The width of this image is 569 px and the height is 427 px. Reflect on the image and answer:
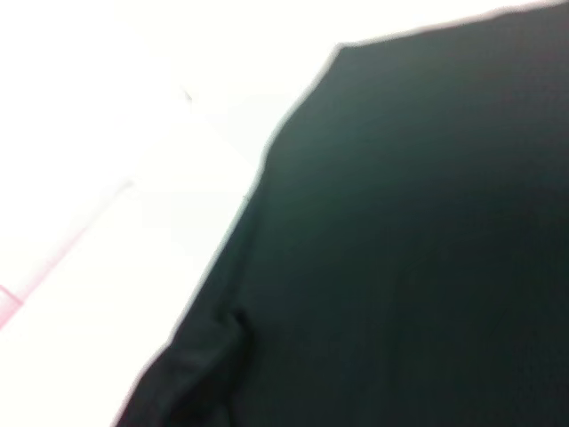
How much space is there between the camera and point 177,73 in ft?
2.81

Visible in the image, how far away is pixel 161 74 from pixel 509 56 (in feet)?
1.71

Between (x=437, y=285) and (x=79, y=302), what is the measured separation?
41.8 centimetres

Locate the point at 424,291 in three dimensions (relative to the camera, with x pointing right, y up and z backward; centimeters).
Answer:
(9.5, -5.4, -38.1)

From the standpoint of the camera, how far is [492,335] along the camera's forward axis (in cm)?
33.4

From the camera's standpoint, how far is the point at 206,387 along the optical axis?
16.34 inches

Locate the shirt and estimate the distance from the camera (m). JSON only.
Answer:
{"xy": [400, 249], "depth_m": 0.418}

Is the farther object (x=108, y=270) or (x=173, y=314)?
(x=108, y=270)

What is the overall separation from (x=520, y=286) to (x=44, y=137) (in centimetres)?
63.5

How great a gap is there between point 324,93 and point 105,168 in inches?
14.03

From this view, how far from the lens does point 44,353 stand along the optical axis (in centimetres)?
57.8

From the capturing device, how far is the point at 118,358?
50.8 cm

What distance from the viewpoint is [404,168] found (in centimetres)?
48.1

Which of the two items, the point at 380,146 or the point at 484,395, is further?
the point at 380,146

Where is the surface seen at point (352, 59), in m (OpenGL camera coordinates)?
(0.078, 0.196, -0.679)

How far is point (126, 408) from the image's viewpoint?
1.447ft

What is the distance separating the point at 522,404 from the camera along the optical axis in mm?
297

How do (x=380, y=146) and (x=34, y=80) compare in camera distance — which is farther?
(x=34, y=80)
